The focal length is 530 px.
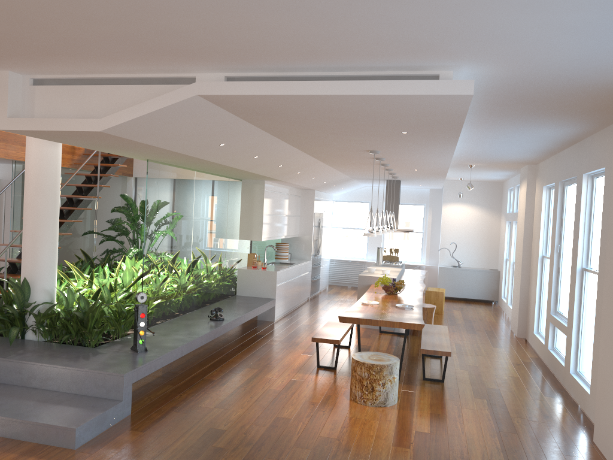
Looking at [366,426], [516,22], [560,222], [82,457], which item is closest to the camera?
[516,22]

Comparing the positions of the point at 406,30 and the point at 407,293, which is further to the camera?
the point at 407,293

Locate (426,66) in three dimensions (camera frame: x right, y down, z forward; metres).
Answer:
(0.74, -1.01, 3.28)

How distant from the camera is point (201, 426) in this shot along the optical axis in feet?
14.1

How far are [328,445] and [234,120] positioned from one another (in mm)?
2705

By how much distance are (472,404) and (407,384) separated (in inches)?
28.8

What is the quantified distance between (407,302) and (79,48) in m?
4.85

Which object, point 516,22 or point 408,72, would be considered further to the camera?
point 408,72

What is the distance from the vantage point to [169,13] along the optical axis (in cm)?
262

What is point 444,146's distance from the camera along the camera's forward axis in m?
5.46

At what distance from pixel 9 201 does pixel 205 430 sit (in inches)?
269

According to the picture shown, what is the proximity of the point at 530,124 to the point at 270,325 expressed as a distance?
16.0ft

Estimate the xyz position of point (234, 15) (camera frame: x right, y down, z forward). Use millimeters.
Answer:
(-353, -1049, 2596)

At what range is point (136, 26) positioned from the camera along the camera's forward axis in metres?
2.83

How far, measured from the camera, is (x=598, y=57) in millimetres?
2952

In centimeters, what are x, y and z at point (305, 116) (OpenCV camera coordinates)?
(-1, -90, 420)

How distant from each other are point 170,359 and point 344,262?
865cm

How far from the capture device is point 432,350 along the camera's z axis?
563cm

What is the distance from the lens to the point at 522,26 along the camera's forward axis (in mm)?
2542

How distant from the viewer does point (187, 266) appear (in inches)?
271

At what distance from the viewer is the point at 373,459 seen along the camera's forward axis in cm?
387

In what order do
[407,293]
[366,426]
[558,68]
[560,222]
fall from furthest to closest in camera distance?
[407,293]
[560,222]
[366,426]
[558,68]

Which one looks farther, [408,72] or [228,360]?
[228,360]
